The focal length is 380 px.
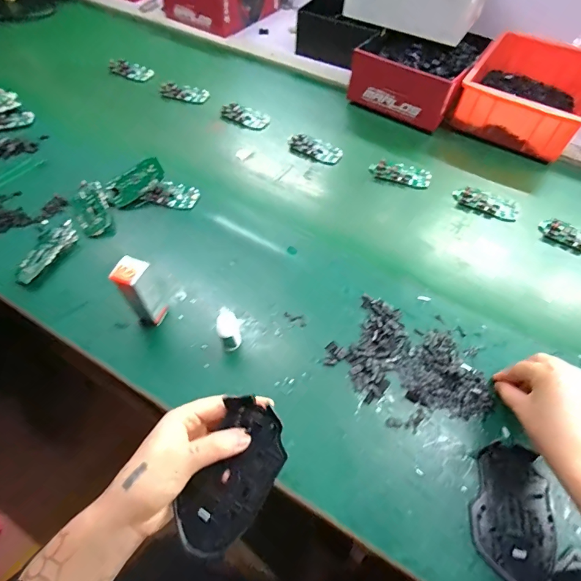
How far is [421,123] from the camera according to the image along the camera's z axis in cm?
70.4

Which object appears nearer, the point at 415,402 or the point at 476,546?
the point at 476,546

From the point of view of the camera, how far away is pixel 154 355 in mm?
449

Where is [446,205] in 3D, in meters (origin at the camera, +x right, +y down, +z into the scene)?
(0.249, -0.135, 0.607)

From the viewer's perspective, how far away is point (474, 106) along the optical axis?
66.2cm

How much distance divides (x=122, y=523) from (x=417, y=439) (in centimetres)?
28.1

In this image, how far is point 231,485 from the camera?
0.994 ft

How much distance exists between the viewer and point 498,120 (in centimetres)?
65.8

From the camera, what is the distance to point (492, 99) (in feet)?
2.114

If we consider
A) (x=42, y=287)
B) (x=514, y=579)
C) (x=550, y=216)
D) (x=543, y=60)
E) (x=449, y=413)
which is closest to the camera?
(x=514, y=579)

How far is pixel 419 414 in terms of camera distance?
40.8 cm

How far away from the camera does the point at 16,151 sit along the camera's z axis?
25.01 inches

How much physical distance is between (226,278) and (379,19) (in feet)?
2.051

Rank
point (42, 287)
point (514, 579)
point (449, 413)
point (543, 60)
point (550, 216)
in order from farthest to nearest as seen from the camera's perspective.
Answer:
point (543, 60) → point (550, 216) → point (42, 287) → point (449, 413) → point (514, 579)

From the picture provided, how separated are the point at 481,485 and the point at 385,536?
108mm

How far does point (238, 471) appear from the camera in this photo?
0.306 m

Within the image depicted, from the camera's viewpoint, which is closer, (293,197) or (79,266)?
(79,266)

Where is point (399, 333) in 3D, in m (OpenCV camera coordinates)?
(0.130, 0.051, 0.454)

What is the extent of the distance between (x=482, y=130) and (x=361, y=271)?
1.282 feet

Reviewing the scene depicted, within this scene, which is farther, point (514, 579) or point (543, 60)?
point (543, 60)

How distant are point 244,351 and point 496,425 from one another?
286mm

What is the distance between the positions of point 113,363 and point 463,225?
1.718 ft

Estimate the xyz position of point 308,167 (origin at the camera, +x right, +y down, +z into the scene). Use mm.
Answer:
(30, -207, 641)
